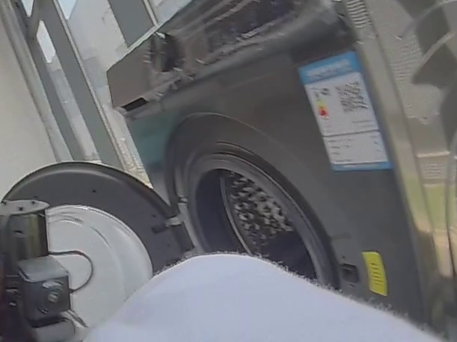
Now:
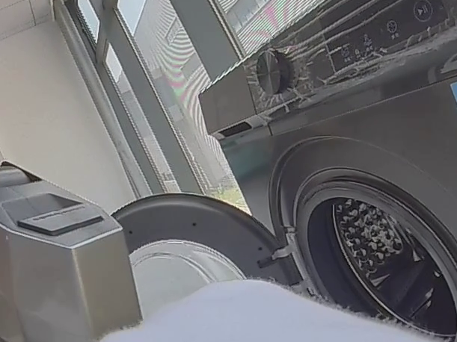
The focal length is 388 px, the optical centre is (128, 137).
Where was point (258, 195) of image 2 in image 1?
[154, 166]
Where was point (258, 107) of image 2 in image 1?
[151, 83]
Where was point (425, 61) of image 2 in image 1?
[278, 47]
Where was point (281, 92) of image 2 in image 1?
[168, 70]
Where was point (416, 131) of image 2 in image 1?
[274, 109]
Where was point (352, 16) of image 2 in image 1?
[224, 4]
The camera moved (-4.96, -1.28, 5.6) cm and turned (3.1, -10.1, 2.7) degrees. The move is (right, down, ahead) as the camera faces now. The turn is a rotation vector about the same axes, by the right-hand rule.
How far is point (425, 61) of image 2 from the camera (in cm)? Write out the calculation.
In image 1: (278, 47)
Lens distortion: too large to triangulate
Depth by eye: about 28.5 cm
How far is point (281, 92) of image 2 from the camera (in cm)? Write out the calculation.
In image 1: (168, 70)
Lens distortion: too large to triangulate
Depth by eye: about 49.2 cm
